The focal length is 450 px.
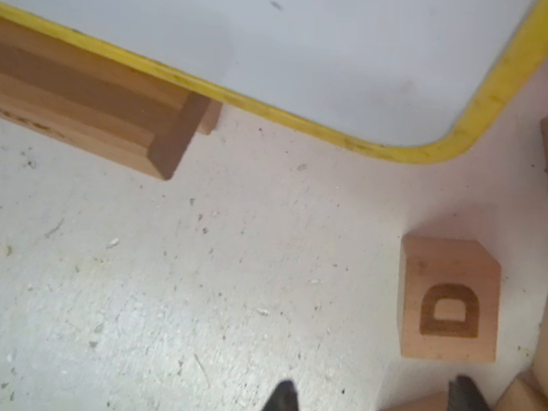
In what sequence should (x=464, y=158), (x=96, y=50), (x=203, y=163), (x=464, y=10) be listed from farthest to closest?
(x=203, y=163) → (x=464, y=158) → (x=96, y=50) → (x=464, y=10)

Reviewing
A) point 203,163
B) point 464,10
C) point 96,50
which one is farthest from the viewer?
point 203,163

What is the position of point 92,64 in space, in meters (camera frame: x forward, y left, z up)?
(0.133, 0.046, 0.036)

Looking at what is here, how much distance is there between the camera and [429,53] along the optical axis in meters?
0.079

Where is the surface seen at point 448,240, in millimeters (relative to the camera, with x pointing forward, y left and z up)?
(158, -64, -12)

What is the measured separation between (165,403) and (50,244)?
7.2 centimetres

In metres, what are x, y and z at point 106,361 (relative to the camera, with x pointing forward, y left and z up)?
(0.202, 0.060, -0.054)

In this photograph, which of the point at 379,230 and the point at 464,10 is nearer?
the point at 464,10

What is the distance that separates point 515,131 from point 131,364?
0.168m

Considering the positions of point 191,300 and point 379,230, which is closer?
point 379,230

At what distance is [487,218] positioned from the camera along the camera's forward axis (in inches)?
6.21

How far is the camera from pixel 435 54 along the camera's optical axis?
0.078 m

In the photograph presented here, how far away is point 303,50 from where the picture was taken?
0.312 feet

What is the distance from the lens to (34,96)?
130mm

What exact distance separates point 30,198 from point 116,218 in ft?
0.110

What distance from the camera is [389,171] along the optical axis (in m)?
0.165

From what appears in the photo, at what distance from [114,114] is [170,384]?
11.0 centimetres

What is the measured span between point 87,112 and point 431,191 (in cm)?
11.1

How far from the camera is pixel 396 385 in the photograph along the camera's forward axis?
0.573 ft

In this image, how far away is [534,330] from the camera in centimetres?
15.9

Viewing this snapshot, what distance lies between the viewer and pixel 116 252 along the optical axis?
0.640 ft

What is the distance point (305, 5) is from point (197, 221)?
0.113m
